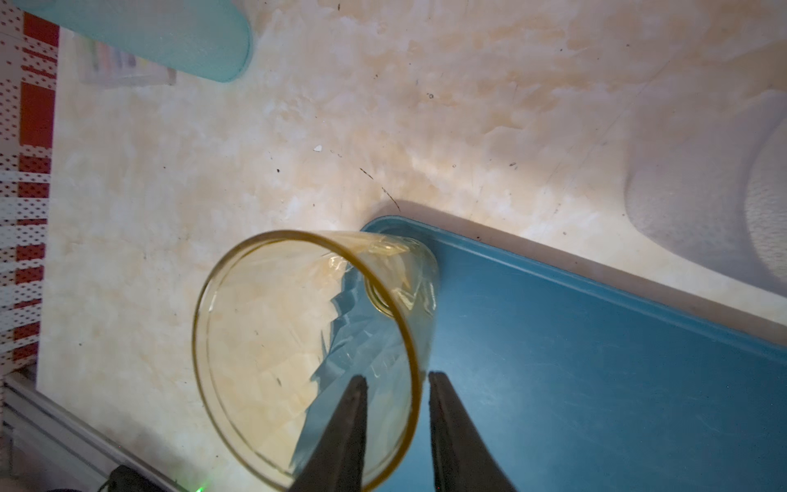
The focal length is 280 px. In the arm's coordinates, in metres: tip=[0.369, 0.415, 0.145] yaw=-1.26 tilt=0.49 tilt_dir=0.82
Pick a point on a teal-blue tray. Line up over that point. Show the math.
Teal-blue tray: at (613, 393)
Going straight down, the gripper lands at: (437, 304)
Offset right in the image ~ 0.122 m
Offset up in the image ~ -0.052 m
Image right, in the arm's axes = (cos(yaw), sin(yaw)) = (cos(-1.26), sin(-1.26)) = (0.306, -0.952)
Image up, in the arm's axes = (-sin(yaw), cos(yaw)) = (0.952, 0.306)
Move = offset right * image right + offset up * image up = 0.122 * (0.306, -0.952) + (-0.052) * (0.952, 0.306) = (-0.012, -0.132) m
Target = tip + move = (0.369, 0.415) + (-0.012, -0.132) = (0.357, 0.283) m
Distance to move = sqrt((-0.012)**2 + (-0.132)**2) = 0.133 m
Lined up before the move (within 0.02 m)? 0.133 >= 0.02, so no
